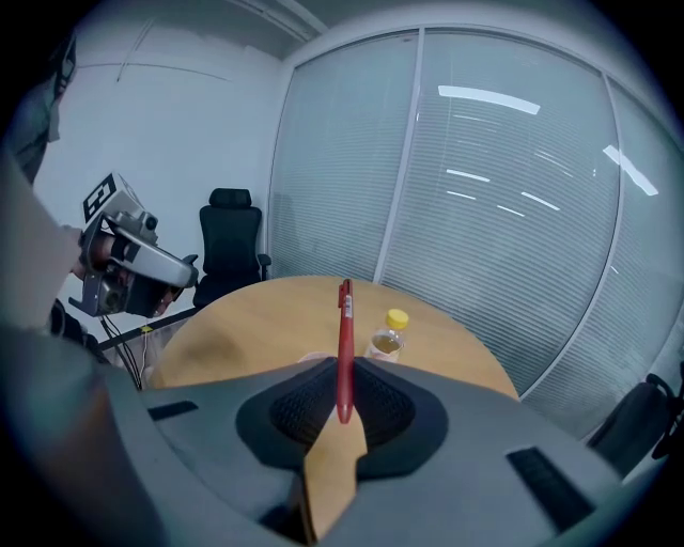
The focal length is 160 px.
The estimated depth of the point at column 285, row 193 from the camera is 45.0 inches.
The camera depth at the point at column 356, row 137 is 29.1 inches.
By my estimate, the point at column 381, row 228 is 32.1 inches from the camera.
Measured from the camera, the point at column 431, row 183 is 24.6 inches away.
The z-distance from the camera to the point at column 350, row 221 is 35.7 inches.
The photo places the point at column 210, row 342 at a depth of 12.6 inches.
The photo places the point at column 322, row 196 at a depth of 38.0 inches.
